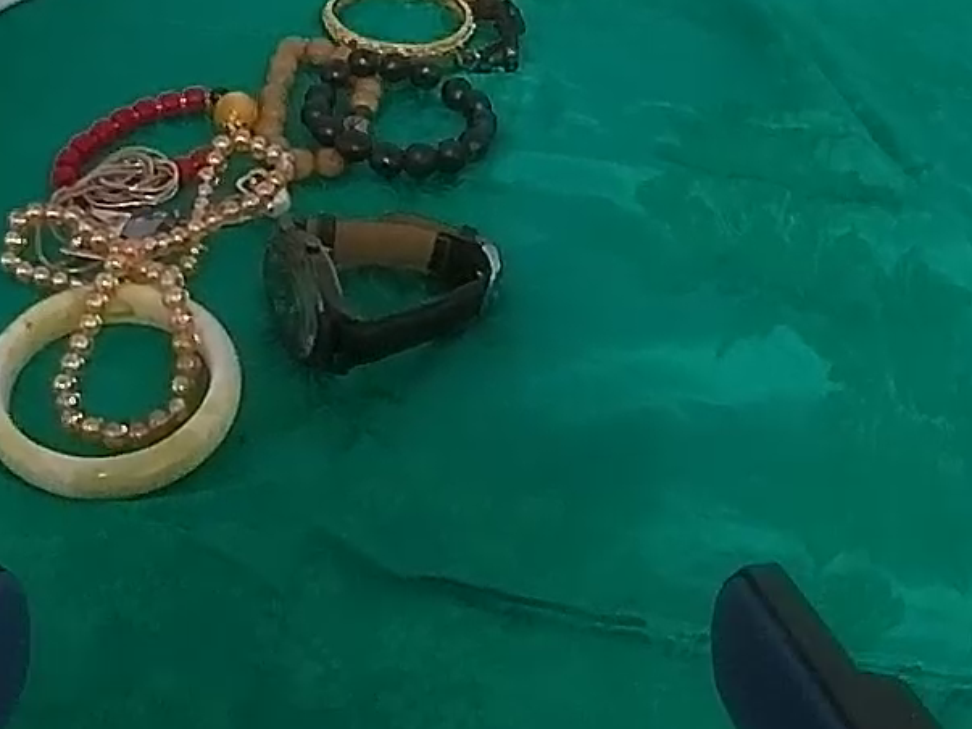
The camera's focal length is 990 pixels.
Operator: Horizontal centring check: should the green cloth at column 866, row 339 move left or right, with the camera held still?
Options: right | left
Robot: left
Operator: Moving the green cloth at column 866, row 339 horizontally to reach the black wristwatch: right or left?
Options: right | left
Robot: left
Operator: With an aperture of 3 centimetres, is the gripper too narrow for the black wristwatch?
Options: Yes | No
Robot: Yes
